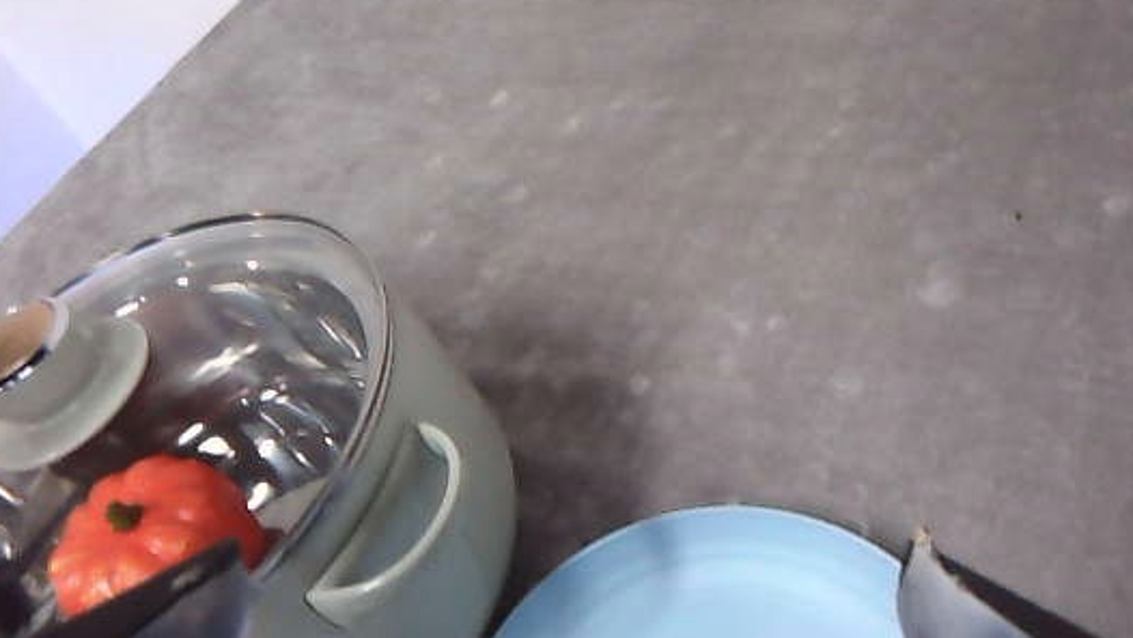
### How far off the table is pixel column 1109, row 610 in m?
Approximately 0.000 m.

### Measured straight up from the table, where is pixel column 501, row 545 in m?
Approximately 0.040 m.

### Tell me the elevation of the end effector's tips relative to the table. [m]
Approximately 0.244 m.

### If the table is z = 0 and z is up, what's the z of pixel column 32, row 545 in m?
Approximately 0.095 m.

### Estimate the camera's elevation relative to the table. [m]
Approximately 0.355 m.

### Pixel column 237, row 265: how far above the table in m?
Approximately 0.130 m.

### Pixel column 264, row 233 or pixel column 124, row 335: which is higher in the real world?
Pixel column 124, row 335.

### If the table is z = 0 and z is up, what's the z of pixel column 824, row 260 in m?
Approximately 0.000 m.

